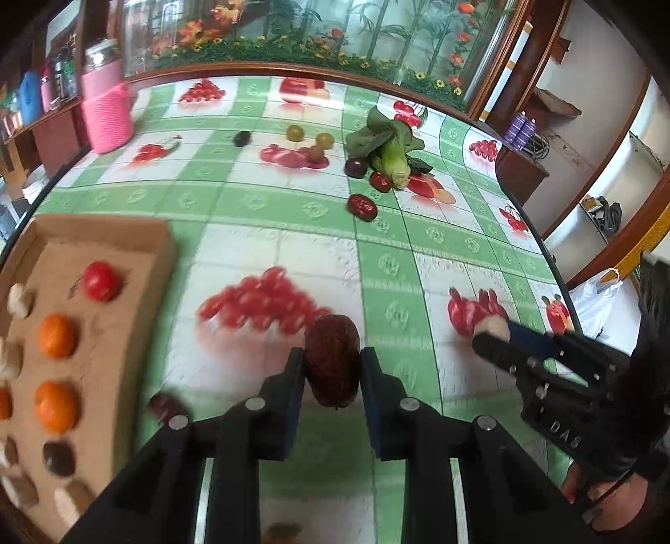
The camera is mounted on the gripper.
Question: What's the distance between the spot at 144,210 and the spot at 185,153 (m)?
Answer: Around 0.112 m

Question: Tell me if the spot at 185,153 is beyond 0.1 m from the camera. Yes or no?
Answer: Yes

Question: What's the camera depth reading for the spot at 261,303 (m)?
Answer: Around 0.174 m

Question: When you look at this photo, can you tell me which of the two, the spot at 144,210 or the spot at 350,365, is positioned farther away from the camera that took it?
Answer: The spot at 144,210

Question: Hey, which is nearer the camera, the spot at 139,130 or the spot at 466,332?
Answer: The spot at 466,332

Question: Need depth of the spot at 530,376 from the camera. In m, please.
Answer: Around 0.105 m

